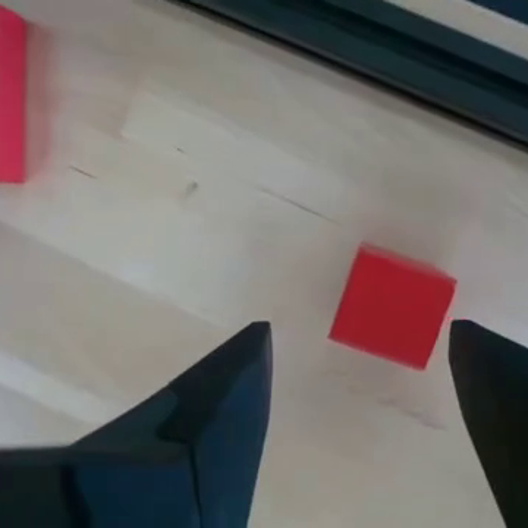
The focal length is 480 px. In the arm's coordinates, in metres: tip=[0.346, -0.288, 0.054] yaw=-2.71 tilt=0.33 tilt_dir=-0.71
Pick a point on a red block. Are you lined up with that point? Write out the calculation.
Red block: at (398, 291)
Spot straight below the gripper: (368, 312)
Error right in the picture: about 0.009 m
Error up in the picture: about 0.007 m
Picture right, in the arm's axes = (cos(yaw), sin(yaw)) = (cos(-2.71), sin(-2.71)) = (-0.908, -0.418)
Picture up, in the arm's axes = (-sin(yaw), cos(yaw)) = (0.418, -0.908)
Move = error right * picture right + error up * picture up = 0.009 * (-0.908, -0.418) + 0.007 * (0.418, -0.908) = (-0.005, -0.010) m
Goal = tip + move = (0.346, -0.288) + (-0.005, -0.010) = (0.341, -0.298) m
Length of the move = sqrt((-0.005)^2 + (-0.010)^2) = 0.011 m
Lined up (within 0.02 m)? 0.011 < 0.02, so yes
